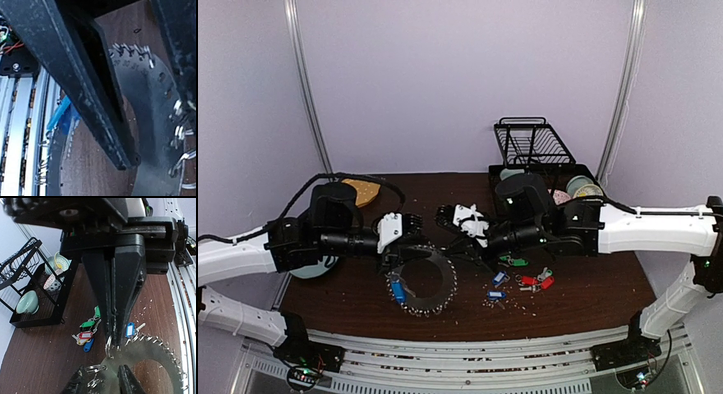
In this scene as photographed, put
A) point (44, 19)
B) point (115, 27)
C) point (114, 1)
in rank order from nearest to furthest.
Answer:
point (44, 19), point (114, 1), point (115, 27)

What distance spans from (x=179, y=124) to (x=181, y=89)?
31 millimetres

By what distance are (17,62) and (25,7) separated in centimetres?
36.7

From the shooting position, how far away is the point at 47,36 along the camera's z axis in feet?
0.274

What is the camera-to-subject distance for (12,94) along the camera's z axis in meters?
0.417

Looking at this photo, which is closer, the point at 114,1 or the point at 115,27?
the point at 114,1

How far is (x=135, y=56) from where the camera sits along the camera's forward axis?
0.151 m

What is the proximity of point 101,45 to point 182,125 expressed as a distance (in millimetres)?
49

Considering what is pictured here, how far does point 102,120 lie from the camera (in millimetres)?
88

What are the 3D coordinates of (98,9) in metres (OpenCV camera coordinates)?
(-0.001, -0.043, 0.132)

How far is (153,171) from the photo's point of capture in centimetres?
11.3

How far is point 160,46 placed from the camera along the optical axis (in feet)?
1.475

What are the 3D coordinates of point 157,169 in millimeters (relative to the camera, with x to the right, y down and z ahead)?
(24, 30, 111)

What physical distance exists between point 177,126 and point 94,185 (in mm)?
243

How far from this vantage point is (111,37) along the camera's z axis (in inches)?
18.45

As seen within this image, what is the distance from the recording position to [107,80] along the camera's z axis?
4.38 inches

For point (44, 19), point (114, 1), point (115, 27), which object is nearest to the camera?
point (44, 19)

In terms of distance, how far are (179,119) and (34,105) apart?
316 mm

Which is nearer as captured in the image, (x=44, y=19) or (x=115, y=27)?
(x=44, y=19)

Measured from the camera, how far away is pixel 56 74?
86mm

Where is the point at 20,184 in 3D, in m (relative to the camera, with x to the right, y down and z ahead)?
(-0.101, 0.108, 0.338)
